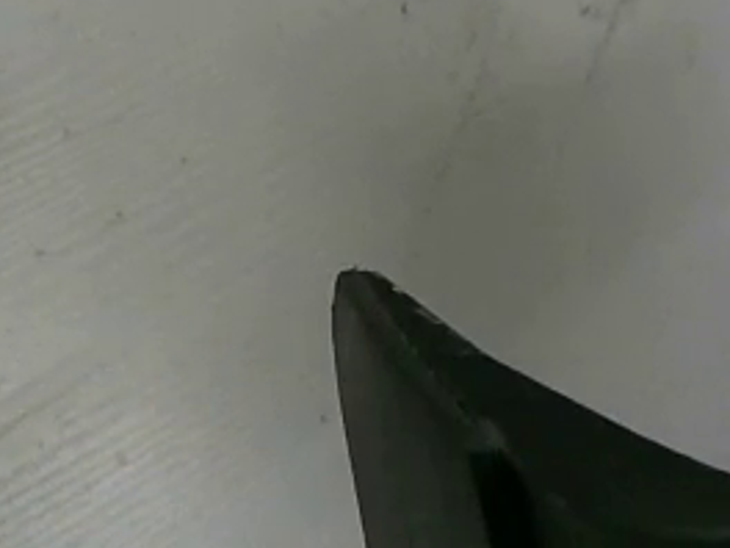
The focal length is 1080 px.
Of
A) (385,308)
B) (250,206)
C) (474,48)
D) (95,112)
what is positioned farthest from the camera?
(474,48)

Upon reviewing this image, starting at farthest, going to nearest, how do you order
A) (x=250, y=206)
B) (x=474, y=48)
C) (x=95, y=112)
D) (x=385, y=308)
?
(x=474, y=48) → (x=250, y=206) → (x=95, y=112) → (x=385, y=308)

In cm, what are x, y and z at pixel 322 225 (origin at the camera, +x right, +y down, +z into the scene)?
(-1.0, -1.1, 25.0)

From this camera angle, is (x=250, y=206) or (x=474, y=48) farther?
(x=474, y=48)

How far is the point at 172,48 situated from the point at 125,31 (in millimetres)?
12

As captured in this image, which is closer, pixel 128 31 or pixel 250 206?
pixel 128 31

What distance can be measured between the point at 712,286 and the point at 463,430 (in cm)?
28.1

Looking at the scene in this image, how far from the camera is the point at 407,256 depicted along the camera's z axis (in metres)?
0.269

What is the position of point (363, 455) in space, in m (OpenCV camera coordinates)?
(-0.001, 0.022, 0.134)

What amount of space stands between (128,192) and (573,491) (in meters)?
0.154

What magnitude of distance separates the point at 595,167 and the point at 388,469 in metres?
0.211

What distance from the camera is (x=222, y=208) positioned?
23.1cm

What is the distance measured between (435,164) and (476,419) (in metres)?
0.184

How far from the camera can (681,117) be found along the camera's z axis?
1.125ft

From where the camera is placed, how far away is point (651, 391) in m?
0.337

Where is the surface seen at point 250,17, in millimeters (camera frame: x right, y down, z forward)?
(-25, -56, 233)

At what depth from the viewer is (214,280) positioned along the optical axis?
0.231m

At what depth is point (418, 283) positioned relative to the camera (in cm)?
27.1

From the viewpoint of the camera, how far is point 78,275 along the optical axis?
208 mm

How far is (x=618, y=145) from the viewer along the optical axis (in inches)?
12.69

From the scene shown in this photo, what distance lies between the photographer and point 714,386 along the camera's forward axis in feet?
1.176

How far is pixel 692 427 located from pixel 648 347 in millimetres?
33
